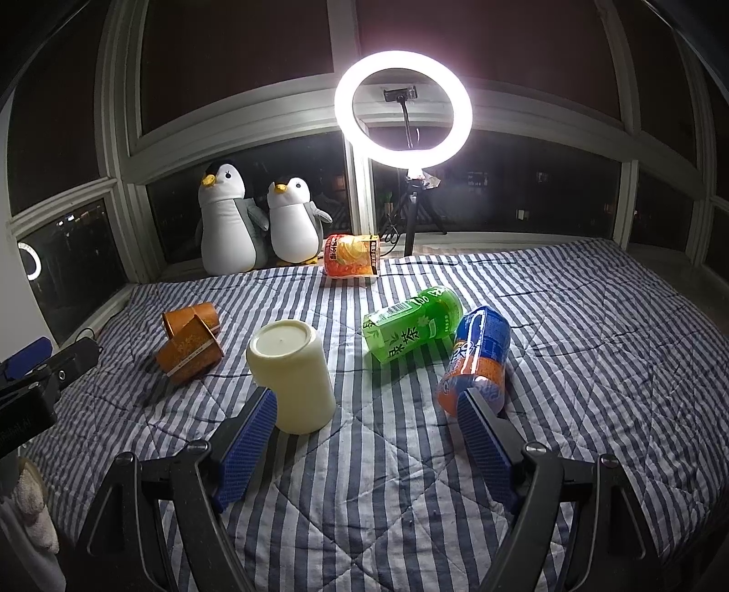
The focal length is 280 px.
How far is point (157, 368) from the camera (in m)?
0.352
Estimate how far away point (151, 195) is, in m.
0.639
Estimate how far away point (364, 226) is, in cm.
67.2
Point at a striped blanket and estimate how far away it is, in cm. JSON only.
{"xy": [378, 500], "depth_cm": 19.7}
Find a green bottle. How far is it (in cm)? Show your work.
Location: (401, 327)
Edges: (366, 342), (460, 303)
Apparent size = sqrt((460 - 366)^2 + (342 - 303)^2) = 102 px
Real size ≈ 12.7 cm
Depth = focal length * real size / apparent size = 280 * 12.7 / 102 = 34.9 cm
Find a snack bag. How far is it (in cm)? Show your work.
Location: (350, 255)
Edges: (324, 255), (379, 257)
Apparent size = sqrt((379 - 324)^2 + (257 - 255)^2) = 55 px
Real size ≈ 10.0 cm
Depth = focal length * real size / apparent size = 280 * 10.0 / 55 = 50.9 cm
